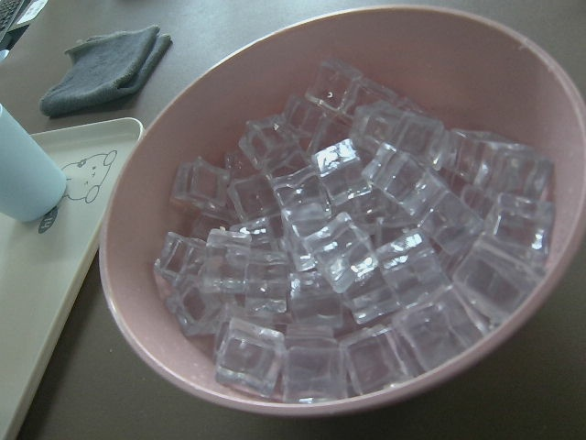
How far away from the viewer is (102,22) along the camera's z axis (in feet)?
1.868

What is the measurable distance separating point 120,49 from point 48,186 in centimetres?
20.9

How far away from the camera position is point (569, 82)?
0.155 m

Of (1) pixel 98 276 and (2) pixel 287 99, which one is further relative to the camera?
(1) pixel 98 276

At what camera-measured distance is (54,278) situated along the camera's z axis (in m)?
0.325

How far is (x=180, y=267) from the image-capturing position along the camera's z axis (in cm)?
20.3

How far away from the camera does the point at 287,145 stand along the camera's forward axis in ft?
0.786

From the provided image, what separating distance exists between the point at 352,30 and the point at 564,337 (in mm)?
189

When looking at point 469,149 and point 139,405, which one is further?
point 139,405

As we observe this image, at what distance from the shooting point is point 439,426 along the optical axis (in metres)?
0.191

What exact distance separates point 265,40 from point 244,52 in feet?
0.048

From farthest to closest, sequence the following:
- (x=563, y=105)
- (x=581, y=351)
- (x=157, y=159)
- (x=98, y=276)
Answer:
1. (x=98, y=276)
2. (x=157, y=159)
3. (x=581, y=351)
4. (x=563, y=105)

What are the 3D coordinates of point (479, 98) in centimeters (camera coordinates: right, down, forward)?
(9.0, -6.0, 20.5)

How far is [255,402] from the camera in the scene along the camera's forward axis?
0.412ft

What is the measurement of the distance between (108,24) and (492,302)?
59.7cm

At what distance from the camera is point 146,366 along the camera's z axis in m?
0.258

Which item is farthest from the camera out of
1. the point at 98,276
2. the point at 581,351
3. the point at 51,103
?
the point at 51,103

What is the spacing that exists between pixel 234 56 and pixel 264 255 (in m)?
0.123

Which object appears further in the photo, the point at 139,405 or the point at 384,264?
the point at 139,405

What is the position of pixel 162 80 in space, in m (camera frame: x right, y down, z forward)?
(-0.135, -0.146, 0.438)

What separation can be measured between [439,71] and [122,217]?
17.5cm

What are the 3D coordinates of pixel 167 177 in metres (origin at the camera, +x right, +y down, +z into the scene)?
(-0.067, -0.024, 0.227)

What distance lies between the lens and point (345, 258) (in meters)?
0.188
